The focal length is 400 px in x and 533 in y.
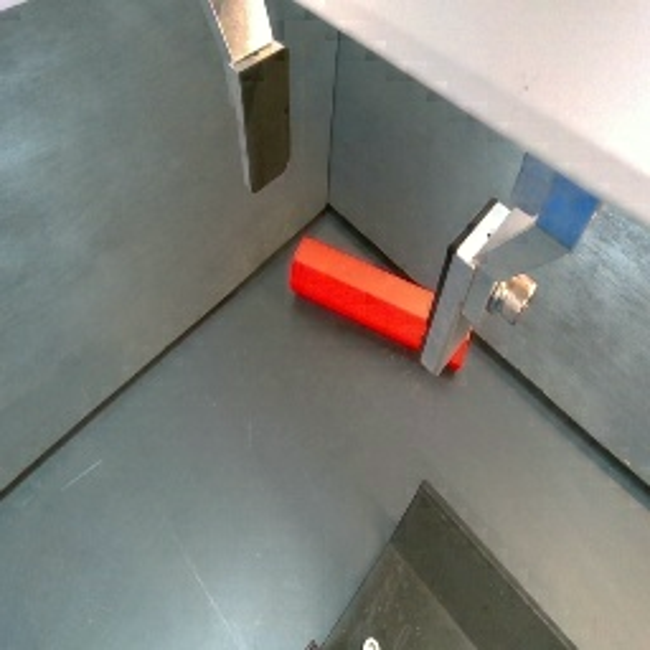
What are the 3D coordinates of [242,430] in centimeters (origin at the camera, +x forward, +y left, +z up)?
(30.8, 5.8, -5.9)

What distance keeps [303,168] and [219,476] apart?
0.757 feet

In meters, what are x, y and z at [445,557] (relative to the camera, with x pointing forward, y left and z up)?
(0.244, -0.079, -0.106)

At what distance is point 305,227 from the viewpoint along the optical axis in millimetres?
405

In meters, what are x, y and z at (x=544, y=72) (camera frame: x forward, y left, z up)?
(0.061, -0.035, 0.030)

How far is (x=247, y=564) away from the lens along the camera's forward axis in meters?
0.264

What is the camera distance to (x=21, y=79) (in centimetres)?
27.5

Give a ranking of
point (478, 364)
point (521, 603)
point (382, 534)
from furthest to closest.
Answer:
1. point (478, 364)
2. point (382, 534)
3. point (521, 603)

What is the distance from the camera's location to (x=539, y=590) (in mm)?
256

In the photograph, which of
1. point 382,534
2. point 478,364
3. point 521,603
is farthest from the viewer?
point 478,364

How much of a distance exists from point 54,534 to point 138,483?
0.058 metres

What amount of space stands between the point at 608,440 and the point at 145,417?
0.349m

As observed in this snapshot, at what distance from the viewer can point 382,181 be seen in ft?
1.242

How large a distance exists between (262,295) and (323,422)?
0.364ft

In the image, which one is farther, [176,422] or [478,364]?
[478,364]

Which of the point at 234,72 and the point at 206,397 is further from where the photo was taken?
the point at 206,397

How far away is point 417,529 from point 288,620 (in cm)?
9.3

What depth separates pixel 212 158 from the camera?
0.344 m

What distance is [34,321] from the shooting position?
284mm

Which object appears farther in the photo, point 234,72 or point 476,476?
point 476,476

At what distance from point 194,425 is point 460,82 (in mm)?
284

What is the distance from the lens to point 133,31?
308 mm

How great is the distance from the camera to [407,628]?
0.241 metres
